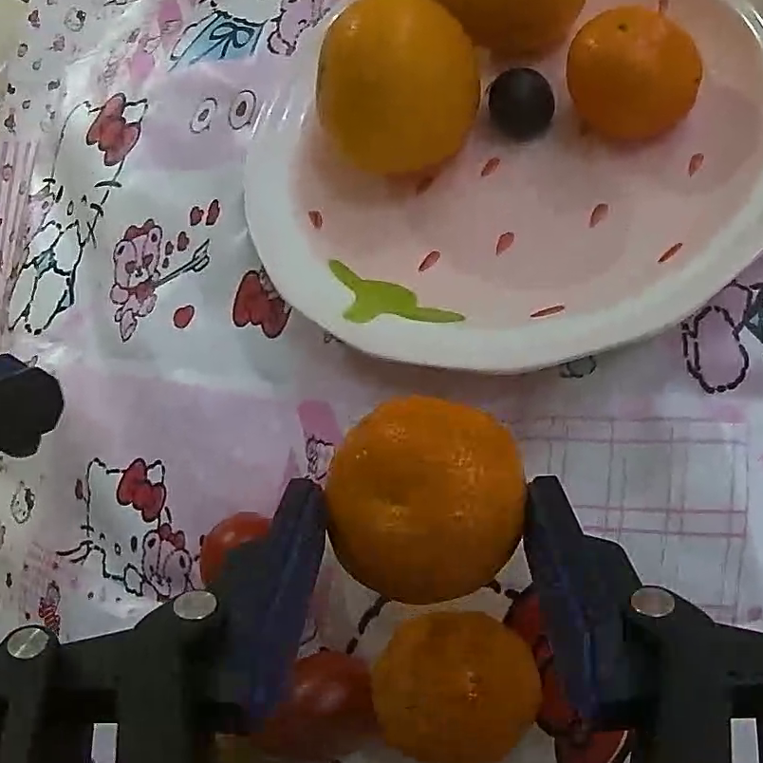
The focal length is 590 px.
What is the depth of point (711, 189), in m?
0.155
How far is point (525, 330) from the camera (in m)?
0.150
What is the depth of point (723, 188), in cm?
15.0
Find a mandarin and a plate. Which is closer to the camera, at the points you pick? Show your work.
Mandarin: at (428, 479), depth ≈ 11.0 cm
Plate: at (554, 248), depth ≈ 17.6 cm
Depths: 11.0 < 17.6
Closer: mandarin
